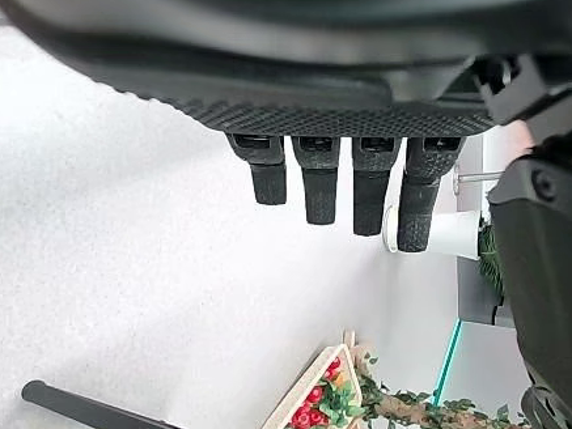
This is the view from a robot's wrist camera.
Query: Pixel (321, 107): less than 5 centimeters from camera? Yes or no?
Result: No
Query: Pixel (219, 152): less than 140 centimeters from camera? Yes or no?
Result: Yes
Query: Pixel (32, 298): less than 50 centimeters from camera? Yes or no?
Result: No
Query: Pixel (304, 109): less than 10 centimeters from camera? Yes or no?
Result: Yes
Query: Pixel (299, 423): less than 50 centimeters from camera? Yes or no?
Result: No
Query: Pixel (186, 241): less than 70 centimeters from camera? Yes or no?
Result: No
